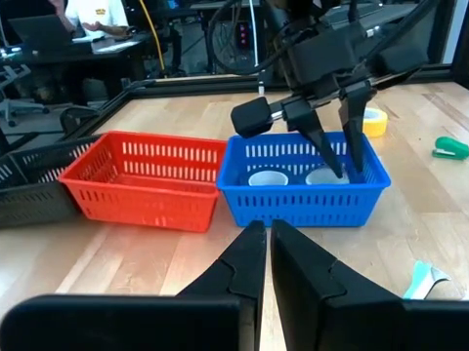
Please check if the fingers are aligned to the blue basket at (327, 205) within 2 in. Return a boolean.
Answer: False
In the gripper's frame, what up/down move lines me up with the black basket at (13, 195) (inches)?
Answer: Down 2.6 in.
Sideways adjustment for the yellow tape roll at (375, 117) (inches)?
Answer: Right 7.7 in.
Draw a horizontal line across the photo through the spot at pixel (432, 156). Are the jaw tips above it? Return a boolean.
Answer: False.
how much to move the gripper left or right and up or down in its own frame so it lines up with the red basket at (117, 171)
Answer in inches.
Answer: Left 6.3 in and down 2.8 in.
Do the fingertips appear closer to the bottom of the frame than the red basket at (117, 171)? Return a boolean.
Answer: True.
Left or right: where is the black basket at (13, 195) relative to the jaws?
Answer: Left.
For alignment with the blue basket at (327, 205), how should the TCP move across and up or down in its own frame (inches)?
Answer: Right 2.9 in and down 2.6 in.
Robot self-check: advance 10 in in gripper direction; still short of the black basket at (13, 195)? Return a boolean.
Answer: False
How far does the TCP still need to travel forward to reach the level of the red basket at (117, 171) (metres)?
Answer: 0.281 m.
